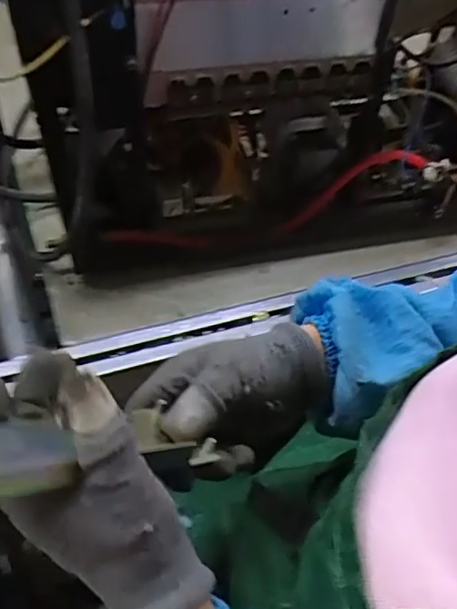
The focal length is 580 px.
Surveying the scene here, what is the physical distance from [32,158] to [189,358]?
40.1 centimetres

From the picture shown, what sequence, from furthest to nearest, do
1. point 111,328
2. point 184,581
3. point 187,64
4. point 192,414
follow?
point 111,328, point 187,64, point 192,414, point 184,581

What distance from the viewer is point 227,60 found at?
511 mm

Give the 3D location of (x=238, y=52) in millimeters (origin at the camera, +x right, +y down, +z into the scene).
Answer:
(8, -194, 510)

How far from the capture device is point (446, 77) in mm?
618

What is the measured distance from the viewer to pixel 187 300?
58.6 centimetres

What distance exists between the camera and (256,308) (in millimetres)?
583

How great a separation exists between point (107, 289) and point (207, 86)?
201mm

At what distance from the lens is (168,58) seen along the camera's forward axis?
0.49m

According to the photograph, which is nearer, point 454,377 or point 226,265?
point 454,377

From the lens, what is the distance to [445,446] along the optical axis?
9.80 inches

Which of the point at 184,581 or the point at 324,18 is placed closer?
the point at 184,581

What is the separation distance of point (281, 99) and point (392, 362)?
0.28m

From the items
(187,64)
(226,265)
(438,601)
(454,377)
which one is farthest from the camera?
(226,265)

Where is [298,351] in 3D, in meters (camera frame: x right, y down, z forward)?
(0.046, 0.034, 0.380)

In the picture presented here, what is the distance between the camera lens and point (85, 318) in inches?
22.00

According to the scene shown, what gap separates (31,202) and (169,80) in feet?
0.73

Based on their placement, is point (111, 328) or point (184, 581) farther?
point (111, 328)

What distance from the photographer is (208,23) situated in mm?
486

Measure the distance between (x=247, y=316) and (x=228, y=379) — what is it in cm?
23.4

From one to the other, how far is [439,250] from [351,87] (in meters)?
0.20

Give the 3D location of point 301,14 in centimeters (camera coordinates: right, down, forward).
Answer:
(5.7, -21.8, 50.1)

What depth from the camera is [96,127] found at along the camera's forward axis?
1.672ft
